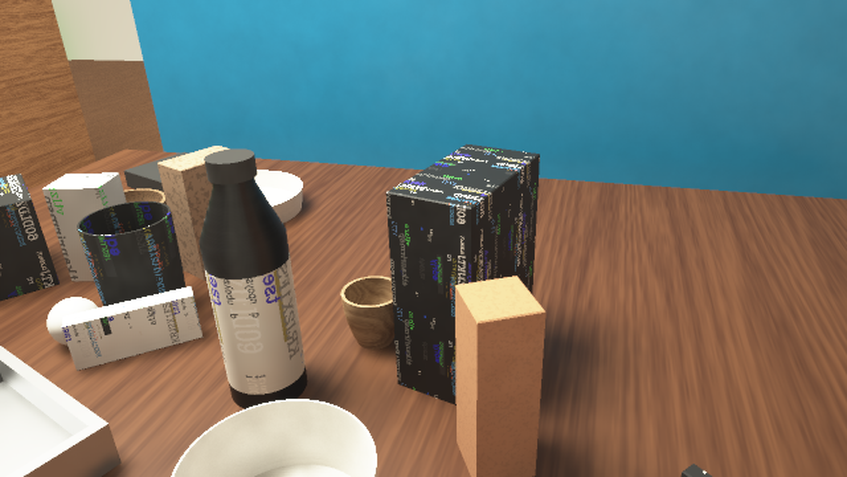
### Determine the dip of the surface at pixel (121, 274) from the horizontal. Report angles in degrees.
89°.

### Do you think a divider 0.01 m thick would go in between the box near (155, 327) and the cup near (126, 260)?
Yes.

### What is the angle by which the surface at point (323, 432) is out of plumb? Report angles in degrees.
1°.

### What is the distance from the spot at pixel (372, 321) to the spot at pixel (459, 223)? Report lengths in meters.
0.14 m.

